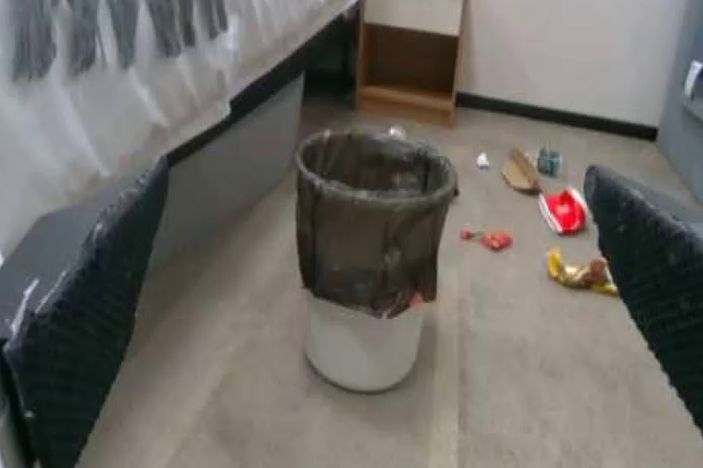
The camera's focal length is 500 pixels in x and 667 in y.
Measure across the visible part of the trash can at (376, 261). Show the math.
Real span ≈ 20.4 cm
Edge pixels: (298, 261), (437, 261)
Span in the image = 437 - 298 = 139 px
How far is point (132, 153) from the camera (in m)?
0.70
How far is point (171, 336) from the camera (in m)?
0.82
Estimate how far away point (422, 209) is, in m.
0.68
